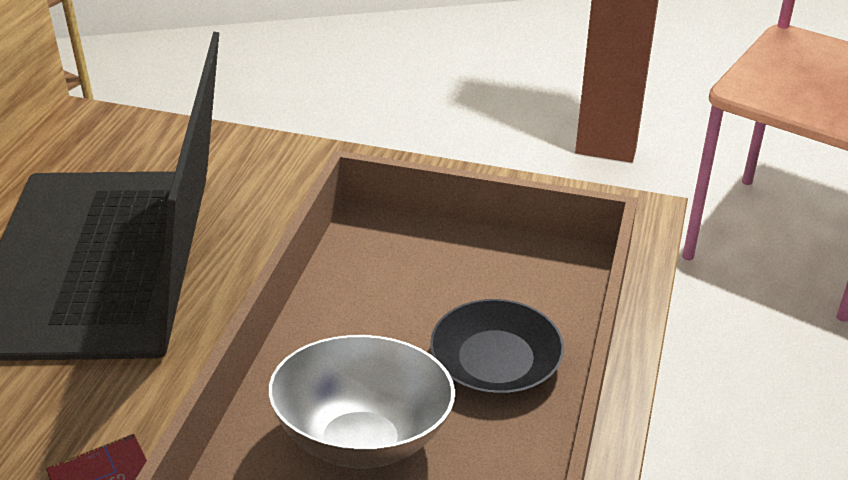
Q1. Tell me how far it is between the bowl at <361, 399> and the plate at <497, 345>. Report lengths in cm.
A1. approx. 18 cm

Q2. How much distance separates the camera from point <483, 161> in cm?
A2. approx. 296 cm

Q3. What is the depth value of the bowl at <361, 399> in cm?
A3. approx. 117 cm

Q4. Distance, the laptop at <104, 253> to point <527, 325> in cm?
A4. approx. 54 cm

Q5. In terms of distance from the camera, by what margin does point <513, 26> exceed point <747, 466> in cm?
A5. approx. 143 cm

Q6. Work out how far the plate at <497, 345> is from the camera's viewpoint. Report lengths in cm.
A6. approx. 125 cm

Q7. how far away is the laptop at <104, 253> from the camera in this shot
Report lengths in cm.
A7. approx. 136 cm

Q8. Say whether point <602, 181> sits closer to the lens than point <65, 434> does.
A8. no

